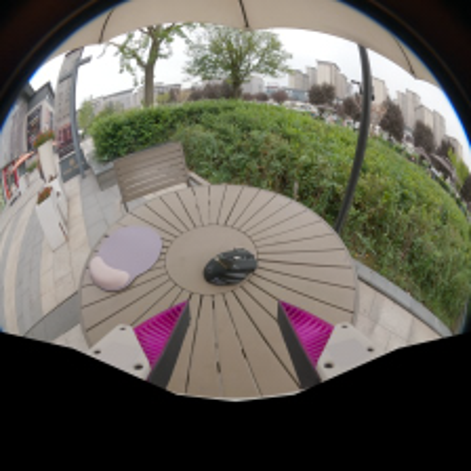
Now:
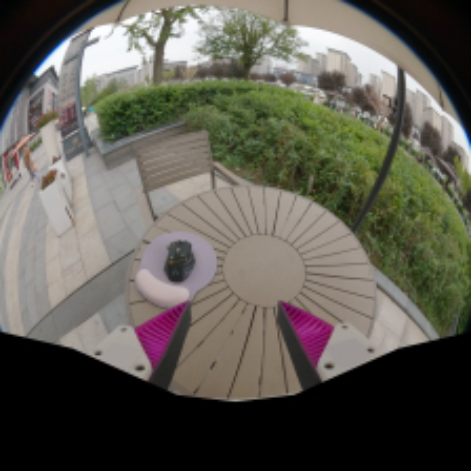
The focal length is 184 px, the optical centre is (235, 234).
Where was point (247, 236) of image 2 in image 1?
[197, 227]
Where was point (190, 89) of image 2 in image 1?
[178, 110]
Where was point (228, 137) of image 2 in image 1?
[213, 154]
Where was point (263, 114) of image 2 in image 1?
[247, 128]
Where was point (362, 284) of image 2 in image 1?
[336, 272]
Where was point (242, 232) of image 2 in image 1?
[194, 223]
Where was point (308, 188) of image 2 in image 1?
[293, 196]
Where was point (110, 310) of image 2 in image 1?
hidden
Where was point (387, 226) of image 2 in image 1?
[381, 224]
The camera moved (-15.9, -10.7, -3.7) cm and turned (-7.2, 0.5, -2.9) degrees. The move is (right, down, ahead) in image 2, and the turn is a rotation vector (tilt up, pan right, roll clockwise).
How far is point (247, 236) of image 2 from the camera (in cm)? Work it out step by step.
Match in image 1: (197, 227)
Lens distortion: small
Without the rotation = (197, 227) rotated by (7.2, -0.5, 2.9) degrees = (196, 202)
Disparity in x = 196 − 247 = -51 px
Pixels from centre = 196 − 235 = -39 px
Depth = (focal length × move right − pixels from centre × move ahead) ÷ disparity = (184 × (-15.9) − (-39) × (-3.7)) ÷ (-51) = (-2925.6 − 144.3) ÷ (-51) = -3069.9 ÷ (-51) = 60.2 cm
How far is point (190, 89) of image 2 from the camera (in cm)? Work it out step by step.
Match in image 1: (178, 110)
Lens distortion: too large to triangulate
Depth by eye ≈ 270.1 cm
